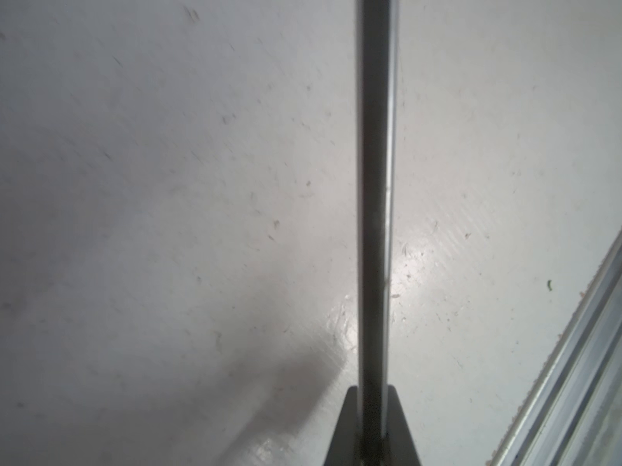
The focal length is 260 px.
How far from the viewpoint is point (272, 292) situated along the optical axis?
11.4 cm

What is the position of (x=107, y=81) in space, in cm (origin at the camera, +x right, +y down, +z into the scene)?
(-7.0, -5.0, 11.2)

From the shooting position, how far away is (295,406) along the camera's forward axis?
111mm

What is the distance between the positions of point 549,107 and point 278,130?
0.178 meters

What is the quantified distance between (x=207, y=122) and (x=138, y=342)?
0.082 m

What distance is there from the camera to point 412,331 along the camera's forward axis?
124 millimetres

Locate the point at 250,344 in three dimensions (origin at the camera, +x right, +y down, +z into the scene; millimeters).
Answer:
(-24, 43, 111)

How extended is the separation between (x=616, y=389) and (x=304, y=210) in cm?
25.2

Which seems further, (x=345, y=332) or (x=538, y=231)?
(x=538, y=231)

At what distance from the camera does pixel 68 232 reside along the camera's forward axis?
10.5 cm

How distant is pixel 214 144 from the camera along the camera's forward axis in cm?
11.6

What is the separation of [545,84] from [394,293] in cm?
16.9

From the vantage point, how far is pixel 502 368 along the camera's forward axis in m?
0.132

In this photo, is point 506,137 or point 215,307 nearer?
point 215,307

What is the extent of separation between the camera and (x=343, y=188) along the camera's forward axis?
123 mm

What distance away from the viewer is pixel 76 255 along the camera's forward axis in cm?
10.5

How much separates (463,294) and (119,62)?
0.582 feet

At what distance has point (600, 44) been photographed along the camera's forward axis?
168mm

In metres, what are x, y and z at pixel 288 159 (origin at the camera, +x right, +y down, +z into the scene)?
(-0.008, -0.030, 0.120)

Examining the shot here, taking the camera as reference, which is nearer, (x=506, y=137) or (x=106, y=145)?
(x=106, y=145)

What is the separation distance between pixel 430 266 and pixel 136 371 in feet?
0.430
